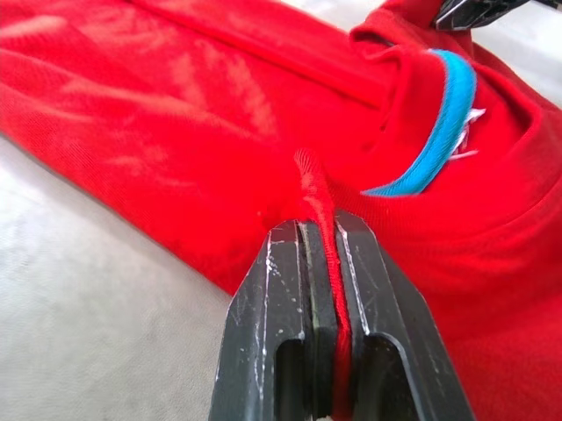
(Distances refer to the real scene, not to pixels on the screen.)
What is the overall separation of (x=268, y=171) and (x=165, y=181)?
3.2 cm

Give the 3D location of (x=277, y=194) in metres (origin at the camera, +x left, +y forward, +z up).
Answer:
(0.002, 0.107, 0.004)

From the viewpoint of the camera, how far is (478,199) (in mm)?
115

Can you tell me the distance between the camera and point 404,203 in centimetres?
11.4

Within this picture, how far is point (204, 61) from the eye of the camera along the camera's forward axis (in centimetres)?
16.3

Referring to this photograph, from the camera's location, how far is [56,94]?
0.415 feet

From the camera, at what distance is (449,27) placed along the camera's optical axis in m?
0.202

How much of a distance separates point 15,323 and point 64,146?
0.054 meters

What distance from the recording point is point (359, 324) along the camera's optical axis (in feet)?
0.182

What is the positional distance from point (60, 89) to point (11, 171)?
1.38 inches

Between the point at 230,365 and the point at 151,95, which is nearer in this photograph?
the point at 230,365

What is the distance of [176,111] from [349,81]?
0.080 m

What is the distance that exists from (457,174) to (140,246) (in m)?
0.113

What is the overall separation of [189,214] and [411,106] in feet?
0.324

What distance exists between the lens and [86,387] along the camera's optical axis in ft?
0.282

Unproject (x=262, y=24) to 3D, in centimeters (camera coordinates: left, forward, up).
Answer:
(1.1, 18.5, 9.8)

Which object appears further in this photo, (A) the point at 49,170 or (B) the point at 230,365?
(A) the point at 49,170

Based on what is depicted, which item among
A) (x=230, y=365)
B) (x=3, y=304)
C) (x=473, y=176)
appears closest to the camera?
(x=230, y=365)

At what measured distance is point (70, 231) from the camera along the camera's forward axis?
111 mm

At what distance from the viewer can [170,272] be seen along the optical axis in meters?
0.106

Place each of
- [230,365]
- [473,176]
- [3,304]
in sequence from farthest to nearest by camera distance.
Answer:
[473,176] → [3,304] → [230,365]

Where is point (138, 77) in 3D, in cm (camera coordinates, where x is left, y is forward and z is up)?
(6.0, 14.3, 5.4)

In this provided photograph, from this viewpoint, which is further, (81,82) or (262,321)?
(81,82)
